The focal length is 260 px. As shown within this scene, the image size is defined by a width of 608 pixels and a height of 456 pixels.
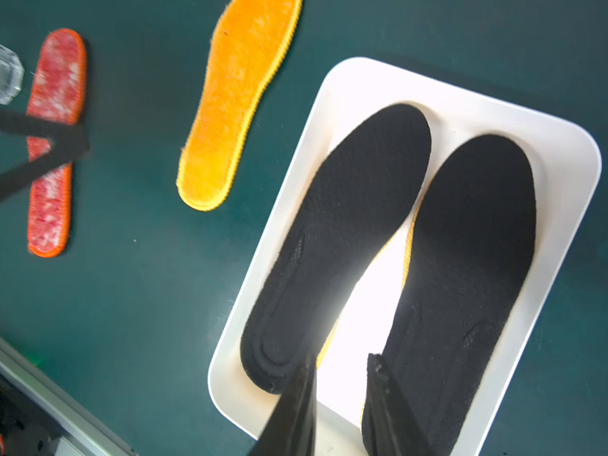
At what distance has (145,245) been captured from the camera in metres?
0.291

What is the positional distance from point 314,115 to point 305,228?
8.2 cm

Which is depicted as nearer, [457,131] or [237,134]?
[457,131]

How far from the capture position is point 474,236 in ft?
0.569

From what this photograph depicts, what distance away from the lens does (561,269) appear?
173 mm

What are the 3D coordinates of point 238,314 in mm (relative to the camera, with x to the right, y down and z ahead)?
(-51, 65, 219)

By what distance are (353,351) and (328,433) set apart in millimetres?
61

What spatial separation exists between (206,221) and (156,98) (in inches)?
5.56

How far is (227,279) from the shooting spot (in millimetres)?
258

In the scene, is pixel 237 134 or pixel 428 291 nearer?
pixel 428 291

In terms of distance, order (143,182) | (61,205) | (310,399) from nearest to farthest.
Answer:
(310,399), (143,182), (61,205)

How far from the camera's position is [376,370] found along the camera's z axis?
0.082m

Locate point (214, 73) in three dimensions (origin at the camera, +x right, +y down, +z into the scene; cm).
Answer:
(-8.6, -14.1, 26.6)

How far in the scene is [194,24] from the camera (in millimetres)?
289

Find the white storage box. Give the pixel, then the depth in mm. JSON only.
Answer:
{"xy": [567, 159], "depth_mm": 159}

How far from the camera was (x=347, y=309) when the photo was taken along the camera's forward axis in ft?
0.718

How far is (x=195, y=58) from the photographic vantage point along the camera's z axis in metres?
0.286

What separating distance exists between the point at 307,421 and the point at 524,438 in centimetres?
21.0
